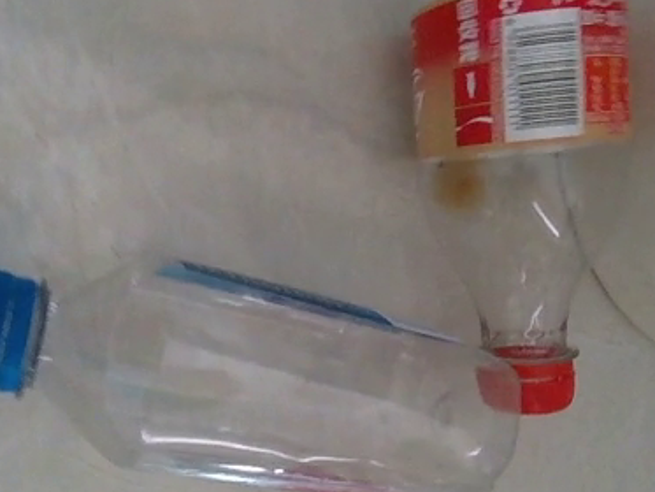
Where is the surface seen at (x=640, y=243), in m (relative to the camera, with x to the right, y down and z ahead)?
(0.108, 0.000, 0.260)

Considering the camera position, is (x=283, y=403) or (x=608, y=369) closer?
(x=283, y=403)

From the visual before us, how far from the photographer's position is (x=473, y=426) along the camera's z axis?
0.668 feet

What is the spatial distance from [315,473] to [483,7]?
0.136 meters

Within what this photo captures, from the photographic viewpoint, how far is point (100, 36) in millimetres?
199

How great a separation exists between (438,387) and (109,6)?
0.147 metres

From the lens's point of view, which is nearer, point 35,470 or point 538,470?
point 35,470

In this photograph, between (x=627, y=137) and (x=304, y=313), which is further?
(x=627, y=137)

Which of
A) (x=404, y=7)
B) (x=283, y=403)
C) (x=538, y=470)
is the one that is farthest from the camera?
(x=538, y=470)

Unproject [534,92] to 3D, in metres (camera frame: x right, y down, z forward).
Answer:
(0.056, -0.041, 0.201)

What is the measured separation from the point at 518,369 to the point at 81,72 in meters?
0.161

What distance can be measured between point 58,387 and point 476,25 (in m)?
0.159

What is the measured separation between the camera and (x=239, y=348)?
181mm

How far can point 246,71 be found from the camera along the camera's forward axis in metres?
0.221

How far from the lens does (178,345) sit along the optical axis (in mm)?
178

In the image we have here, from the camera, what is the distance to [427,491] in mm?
198

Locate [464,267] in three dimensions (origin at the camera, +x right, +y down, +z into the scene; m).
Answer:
(0.044, 0.008, 0.236)

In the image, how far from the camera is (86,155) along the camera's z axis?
0.650 ft

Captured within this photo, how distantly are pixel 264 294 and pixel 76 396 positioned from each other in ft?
0.223

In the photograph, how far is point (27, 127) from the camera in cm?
19.0

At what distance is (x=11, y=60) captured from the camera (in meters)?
0.188

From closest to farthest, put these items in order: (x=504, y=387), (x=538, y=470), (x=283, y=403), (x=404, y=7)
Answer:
(x=283, y=403), (x=504, y=387), (x=404, y=7), (x=538, y=470)
